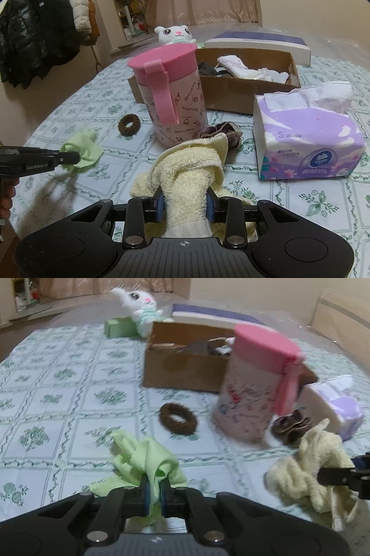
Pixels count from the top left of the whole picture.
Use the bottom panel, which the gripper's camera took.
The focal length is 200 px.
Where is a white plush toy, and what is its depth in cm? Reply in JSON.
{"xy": [139, 311], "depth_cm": 45.3}
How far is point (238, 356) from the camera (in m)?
0.204
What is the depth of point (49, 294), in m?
1.519
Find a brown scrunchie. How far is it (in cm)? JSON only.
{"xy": [177, 418], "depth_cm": 27.1}
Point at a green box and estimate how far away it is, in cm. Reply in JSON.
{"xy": [118, 325], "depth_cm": 50.0}
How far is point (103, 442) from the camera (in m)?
0.235
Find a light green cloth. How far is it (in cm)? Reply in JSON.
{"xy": [146, 458], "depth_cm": 15.5}
